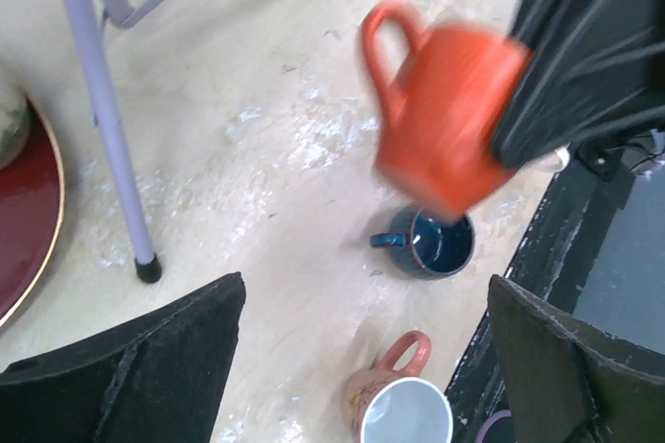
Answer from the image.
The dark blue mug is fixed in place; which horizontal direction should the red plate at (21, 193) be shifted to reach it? Right.
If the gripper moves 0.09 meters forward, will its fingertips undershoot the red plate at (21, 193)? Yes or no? Yes.
